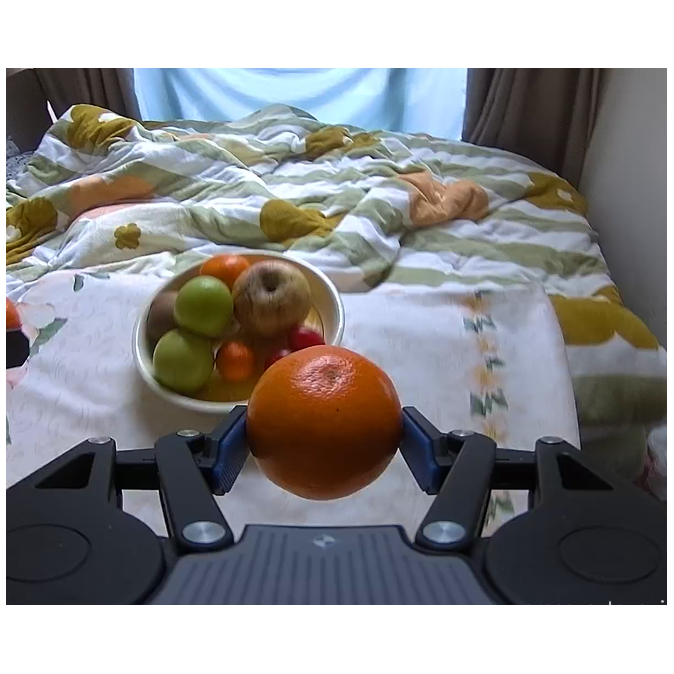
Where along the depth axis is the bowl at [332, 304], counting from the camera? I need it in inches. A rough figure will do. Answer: Approximately 15 inches.
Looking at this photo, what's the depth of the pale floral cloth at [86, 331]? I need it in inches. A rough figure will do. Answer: 15 inches from the camera.
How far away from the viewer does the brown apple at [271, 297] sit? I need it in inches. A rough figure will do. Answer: I'd say 13 inches.
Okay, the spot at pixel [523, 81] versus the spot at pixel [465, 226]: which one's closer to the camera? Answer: The spot at pixel [465, 226], I think.
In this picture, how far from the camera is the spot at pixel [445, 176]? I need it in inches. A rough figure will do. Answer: Looks like 40 inches.
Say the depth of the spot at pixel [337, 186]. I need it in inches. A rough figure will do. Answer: 37 inches from the camera.
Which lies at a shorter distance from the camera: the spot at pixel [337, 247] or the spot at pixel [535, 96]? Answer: Pretty sure it's the spot at pixel [337, 247].
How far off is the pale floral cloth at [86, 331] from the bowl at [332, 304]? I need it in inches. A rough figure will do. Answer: approx 11 inches
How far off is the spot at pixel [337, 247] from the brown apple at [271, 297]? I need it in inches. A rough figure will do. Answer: Around 14 inches, point to point.
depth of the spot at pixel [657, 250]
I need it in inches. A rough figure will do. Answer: 29 inches.
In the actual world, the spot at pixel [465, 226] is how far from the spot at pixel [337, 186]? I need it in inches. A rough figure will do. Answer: Just about 13 inches.
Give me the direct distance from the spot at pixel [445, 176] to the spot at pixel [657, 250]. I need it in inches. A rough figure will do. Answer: My estimate is 23 inches.
